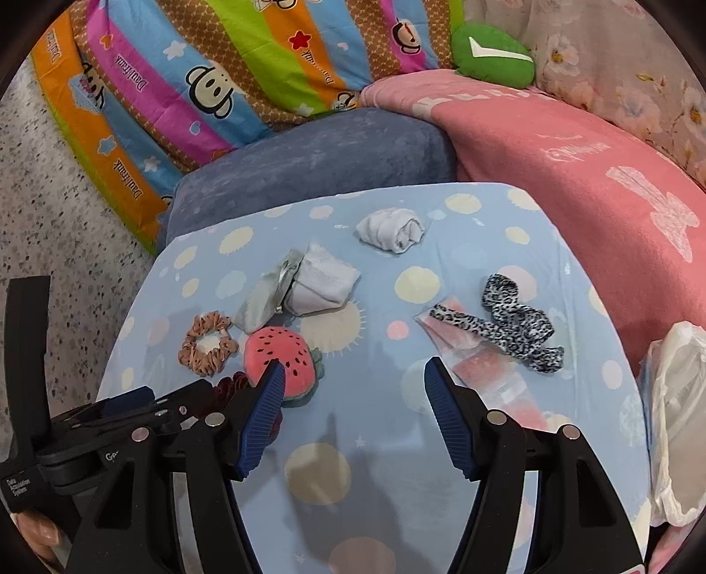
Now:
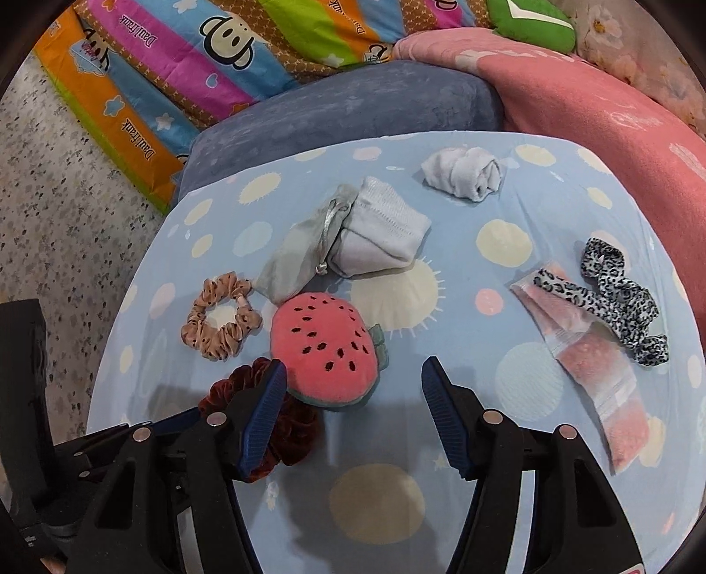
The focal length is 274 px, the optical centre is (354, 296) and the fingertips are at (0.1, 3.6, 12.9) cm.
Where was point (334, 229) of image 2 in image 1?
[286, 282]
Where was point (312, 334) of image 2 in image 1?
[270, 353]
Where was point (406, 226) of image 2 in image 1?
[338, 278]
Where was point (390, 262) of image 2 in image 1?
[326, 304]
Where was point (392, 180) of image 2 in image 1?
[334, 240]
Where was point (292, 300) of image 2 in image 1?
[258, 331]
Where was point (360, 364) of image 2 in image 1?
[301, 373]
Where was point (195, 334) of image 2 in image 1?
[189, 356]
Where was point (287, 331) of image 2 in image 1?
[254, 352]
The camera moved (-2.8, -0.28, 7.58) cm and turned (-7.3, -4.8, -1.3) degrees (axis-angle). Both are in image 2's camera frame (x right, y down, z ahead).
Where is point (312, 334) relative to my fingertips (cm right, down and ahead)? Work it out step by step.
Same point in image 1: (270, 353)
Lens distortion: too large to triangulate
Depth ~ 13.8 cm
Right of the camera = (x - centre x) * depth / focal length = (312 - 354) * 13.8 / 274 = -2.1 cm
Down from the camera = (y - centre y) * depth / focal length = (334 - 296) * 13.8 / 274 = 1.9 cm
From the fingertips = (right, down, depth) - fingertips = (-2.1, 1.9, 13.8) - (0.1, 3.6, 12.9) = (-2.2, -1.7, 0.9) cm
Between the fingers? maybe
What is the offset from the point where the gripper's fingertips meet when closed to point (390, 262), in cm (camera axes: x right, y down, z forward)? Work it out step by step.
Same point in image 1: (326, 304)
Lens distortion: small
With the camera's turn undone = (326, 304) rotated by (7.3, 4.8, 1.3) degrees = (349, 269)
Disparity in x = 349 - 390 = -41 px
Pixels from centre = 349 - 354 = -5 px
Depth = (focal length * move right - pixels from centre * move ahead) / disparity = (274 * (-2.8) - (-5) * 7.58) / (-41) = (-767.2 - (-37.9)) / (-41) = -729.3 / (-41) = 17.8 cm
Right of the camera = (x - centre x) * depth / focal length = (390 - 354) * 17.8 / 274 = 2.3 cm
Down from the camera = (y - centre y) * depth / focal length = (262 - 296) * 17.8 / 274 = -2.2 cm
From the fingertips = (right, down, depth) - fingertips = (2.3, -2.2, 17.8) - (0.1, 3.6, 12.9) = (2.2, -5.8, 4.9) cm
Between the fingers? no
